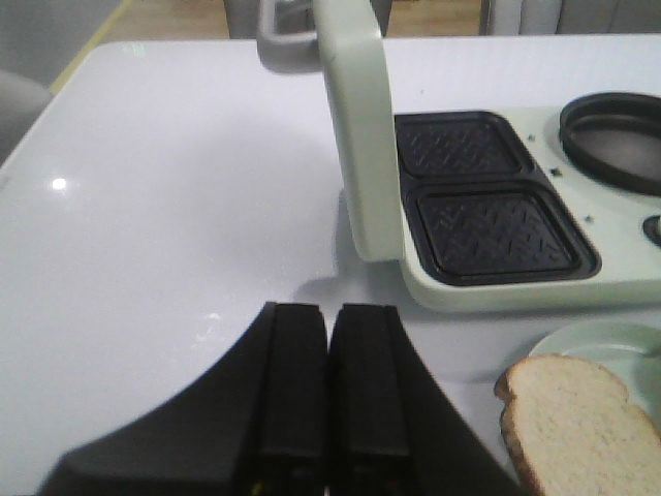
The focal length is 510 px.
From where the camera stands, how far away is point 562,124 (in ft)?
1.63

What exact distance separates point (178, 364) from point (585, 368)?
0.29 metres

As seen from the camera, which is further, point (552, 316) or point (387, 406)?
point (552, 316)

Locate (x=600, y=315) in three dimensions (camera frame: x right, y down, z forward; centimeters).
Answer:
(22.1, 7.4, 41.9)

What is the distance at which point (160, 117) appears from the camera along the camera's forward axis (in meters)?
0.65

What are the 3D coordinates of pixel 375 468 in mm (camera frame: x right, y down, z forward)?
(6, 34, 72)

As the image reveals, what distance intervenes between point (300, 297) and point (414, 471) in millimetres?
369

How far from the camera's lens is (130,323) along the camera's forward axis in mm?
414

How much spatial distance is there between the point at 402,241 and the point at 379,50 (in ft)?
0.41

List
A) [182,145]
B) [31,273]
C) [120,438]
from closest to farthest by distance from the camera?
[120,438], [31,273], [182,145]

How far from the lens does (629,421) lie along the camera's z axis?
346 millimetres

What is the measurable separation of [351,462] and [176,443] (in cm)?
2.4

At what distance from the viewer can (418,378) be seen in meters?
0.09

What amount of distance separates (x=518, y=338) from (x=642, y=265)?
0.348ft

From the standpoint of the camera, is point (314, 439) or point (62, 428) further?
point (62, 428)

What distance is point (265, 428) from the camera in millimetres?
78

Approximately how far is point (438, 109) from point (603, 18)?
84.4cm

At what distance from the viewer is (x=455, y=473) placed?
0.07m

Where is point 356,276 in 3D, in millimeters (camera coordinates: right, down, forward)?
(23, 46, 453)

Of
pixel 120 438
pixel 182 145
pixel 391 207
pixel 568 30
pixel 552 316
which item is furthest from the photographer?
pixel 568 30

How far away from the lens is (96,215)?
511mm

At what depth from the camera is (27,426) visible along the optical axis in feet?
1.15

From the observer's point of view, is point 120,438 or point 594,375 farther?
point 594,375
